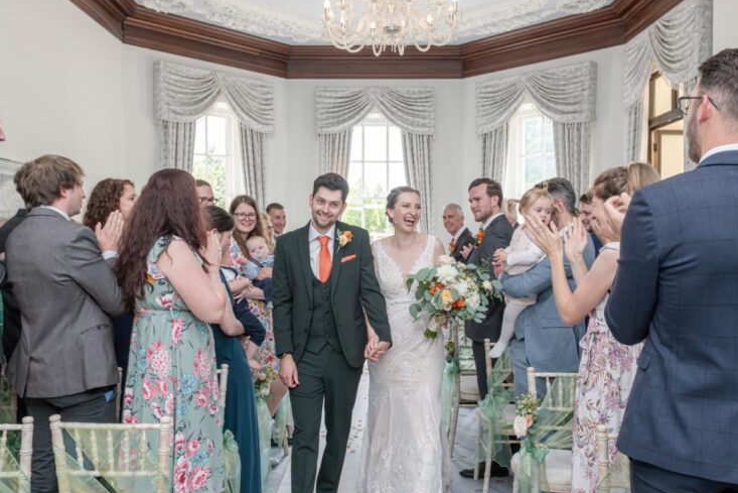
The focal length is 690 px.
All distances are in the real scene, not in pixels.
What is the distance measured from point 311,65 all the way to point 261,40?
0.86 meters

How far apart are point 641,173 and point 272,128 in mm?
7403

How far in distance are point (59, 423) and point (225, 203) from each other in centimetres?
747

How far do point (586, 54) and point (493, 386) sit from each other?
557 centimetres

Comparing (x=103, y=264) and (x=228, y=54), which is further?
(x=228, y=54)

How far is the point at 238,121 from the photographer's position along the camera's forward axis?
9.44 m

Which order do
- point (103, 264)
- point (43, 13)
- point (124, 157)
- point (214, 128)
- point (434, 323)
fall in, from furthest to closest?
point (214, 128), point (124, 157), point (43, 13), point (434, 323), point (103, 264)

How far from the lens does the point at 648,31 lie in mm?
6935

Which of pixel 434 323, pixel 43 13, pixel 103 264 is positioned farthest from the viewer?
pixel 43 13

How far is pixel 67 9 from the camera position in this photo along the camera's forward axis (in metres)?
6.48

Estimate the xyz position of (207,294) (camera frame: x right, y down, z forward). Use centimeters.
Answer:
(-66, 20, 282)

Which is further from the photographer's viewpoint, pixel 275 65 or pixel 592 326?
pixel 275 65

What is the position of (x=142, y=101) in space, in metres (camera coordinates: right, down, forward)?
(-2.71, -1.73, 8.27)

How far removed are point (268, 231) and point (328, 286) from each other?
8.88ft

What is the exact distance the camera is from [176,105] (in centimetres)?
848

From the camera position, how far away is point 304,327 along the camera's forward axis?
3.47 metres

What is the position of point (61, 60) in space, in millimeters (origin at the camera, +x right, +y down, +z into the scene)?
(-2804, -1690, 6326)

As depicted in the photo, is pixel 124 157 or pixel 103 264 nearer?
pixel 103 264

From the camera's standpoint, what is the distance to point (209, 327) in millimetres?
3092

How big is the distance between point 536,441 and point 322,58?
7.66m

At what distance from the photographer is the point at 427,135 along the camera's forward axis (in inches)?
386

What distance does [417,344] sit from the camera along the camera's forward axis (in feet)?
12.2

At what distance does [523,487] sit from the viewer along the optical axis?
10.4ft
